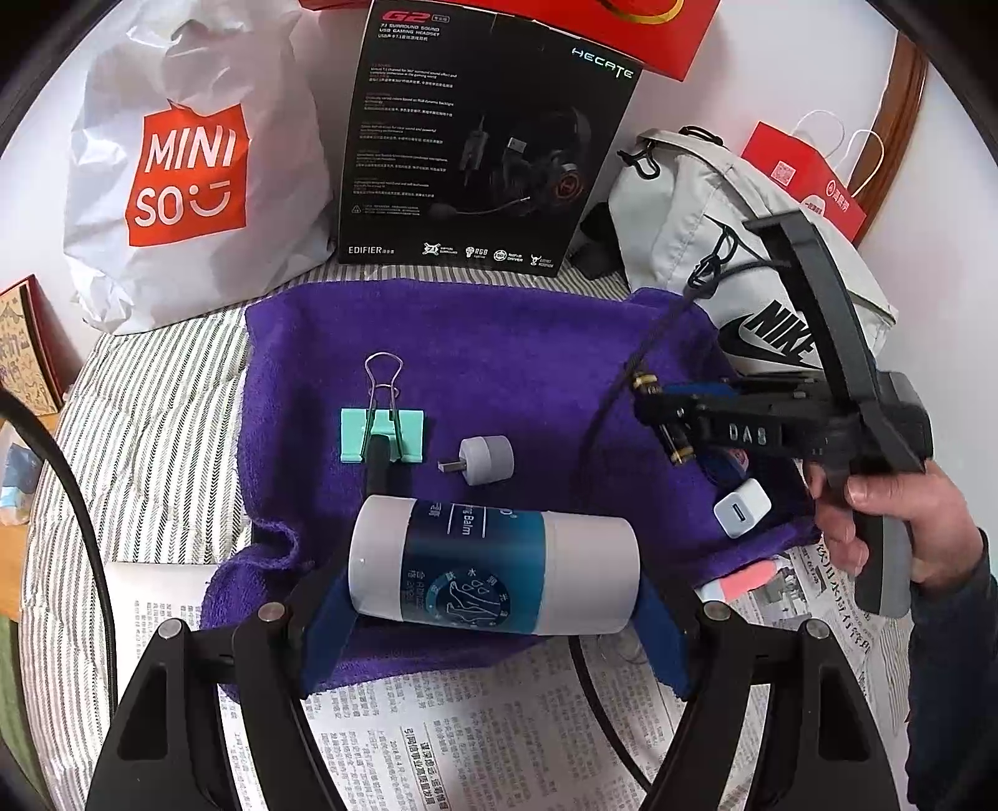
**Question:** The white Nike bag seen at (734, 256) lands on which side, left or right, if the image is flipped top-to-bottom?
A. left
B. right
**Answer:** B. right

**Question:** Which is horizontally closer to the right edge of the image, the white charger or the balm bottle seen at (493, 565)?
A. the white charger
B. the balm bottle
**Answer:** A. the white charger

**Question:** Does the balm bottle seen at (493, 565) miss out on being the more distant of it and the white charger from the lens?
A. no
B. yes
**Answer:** B. yes

